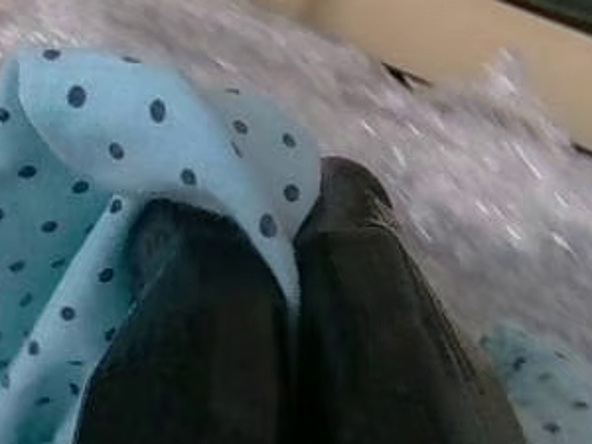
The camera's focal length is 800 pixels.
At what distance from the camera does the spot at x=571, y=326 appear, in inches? Depth: 7.8in.
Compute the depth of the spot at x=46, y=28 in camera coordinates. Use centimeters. 21.0cm or so.
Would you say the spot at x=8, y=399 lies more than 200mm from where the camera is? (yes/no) no
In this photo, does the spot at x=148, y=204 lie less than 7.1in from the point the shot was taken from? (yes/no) yes
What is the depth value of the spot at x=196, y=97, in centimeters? Around 7.7cm.
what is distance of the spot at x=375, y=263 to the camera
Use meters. The spot at x=375, y=263 sits about 0.070m away.
